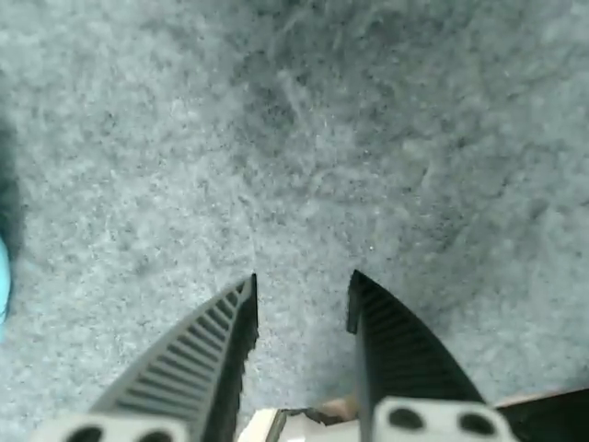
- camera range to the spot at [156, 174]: 15 centimetres.
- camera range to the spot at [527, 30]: 13 centimetres.
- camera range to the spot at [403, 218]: 17 centimetres.
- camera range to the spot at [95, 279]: 18 centimetres.
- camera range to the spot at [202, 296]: 18 centimetres.
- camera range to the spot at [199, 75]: 14 centimetres.
